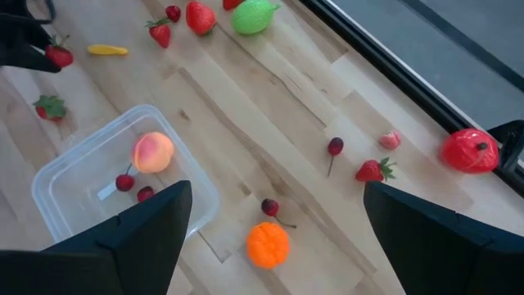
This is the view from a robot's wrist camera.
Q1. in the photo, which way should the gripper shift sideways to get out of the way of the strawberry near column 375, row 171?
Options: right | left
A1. left

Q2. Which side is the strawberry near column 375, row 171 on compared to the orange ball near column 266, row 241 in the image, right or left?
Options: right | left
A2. right

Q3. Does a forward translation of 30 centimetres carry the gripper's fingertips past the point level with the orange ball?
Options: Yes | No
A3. Yes

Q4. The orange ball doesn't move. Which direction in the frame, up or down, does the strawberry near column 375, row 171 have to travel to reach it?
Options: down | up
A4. down

